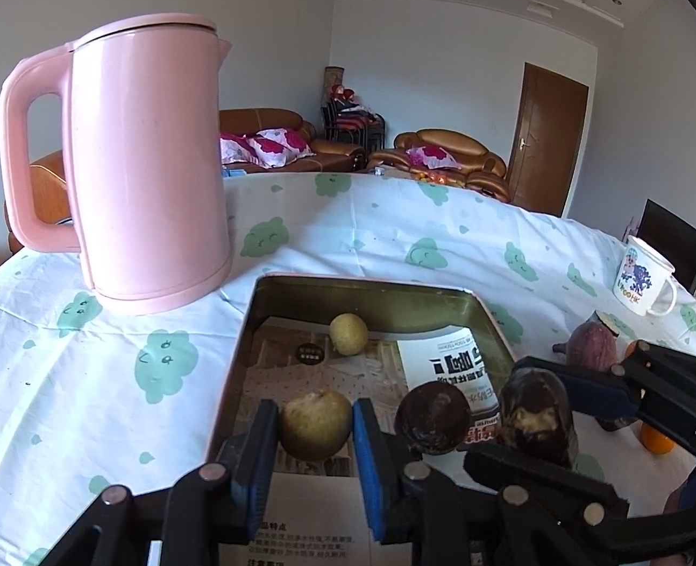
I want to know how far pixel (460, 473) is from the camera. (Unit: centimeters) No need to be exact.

Roughly 14 cm

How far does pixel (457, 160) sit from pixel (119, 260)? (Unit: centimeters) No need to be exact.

Roughly 377 cm

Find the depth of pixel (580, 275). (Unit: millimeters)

Roughly 416 mm

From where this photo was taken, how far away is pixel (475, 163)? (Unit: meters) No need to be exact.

Roughly 3.40 m

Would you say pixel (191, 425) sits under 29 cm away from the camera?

Yes

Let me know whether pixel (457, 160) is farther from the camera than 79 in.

Yes

